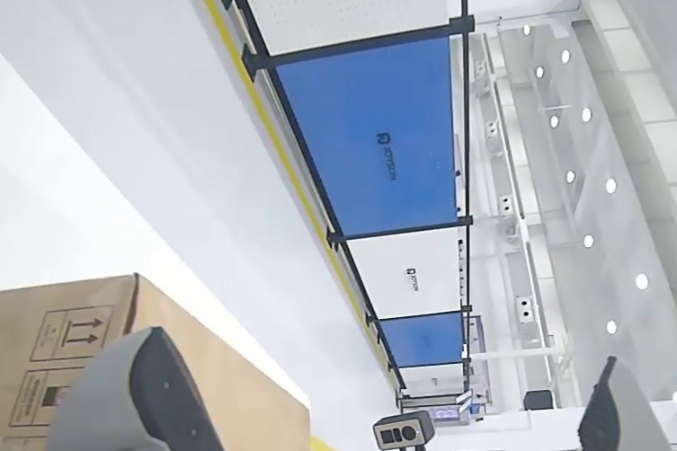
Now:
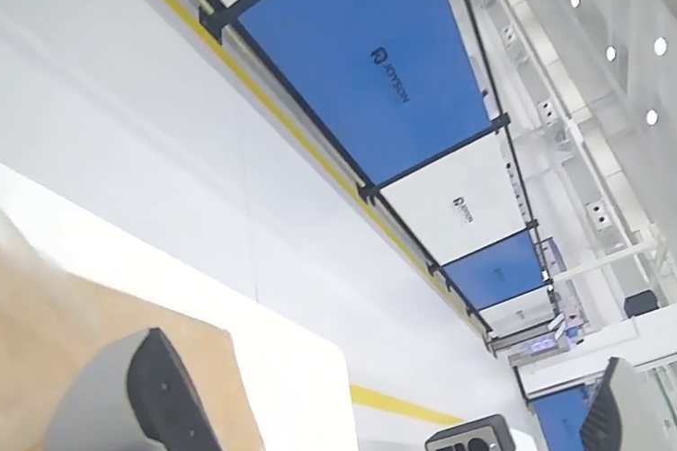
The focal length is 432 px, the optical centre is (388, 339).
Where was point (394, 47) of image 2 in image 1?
[397, 134]
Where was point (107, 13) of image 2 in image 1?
[169, 34]
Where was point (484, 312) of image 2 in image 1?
[403, 370]
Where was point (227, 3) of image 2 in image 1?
[271, 51]
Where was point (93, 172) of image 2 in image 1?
[122, 174]
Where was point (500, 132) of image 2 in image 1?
[462, 227]
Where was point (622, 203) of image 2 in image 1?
[546, 306]
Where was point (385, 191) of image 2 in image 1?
[350, 243]
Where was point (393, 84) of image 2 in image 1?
[387, 160]
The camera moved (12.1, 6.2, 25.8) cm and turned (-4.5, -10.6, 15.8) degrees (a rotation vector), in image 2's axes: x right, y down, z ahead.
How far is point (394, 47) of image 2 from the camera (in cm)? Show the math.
Same point in image 1: (397, 134)
Lens distortion: too large to triangulate
Estimated depth ~ 227.7 cm
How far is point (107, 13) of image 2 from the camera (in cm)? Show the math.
Same point in image 1: (169, 34)
Lens distortion: too large to triangulate
Estimated depth ~ 140.1 cm
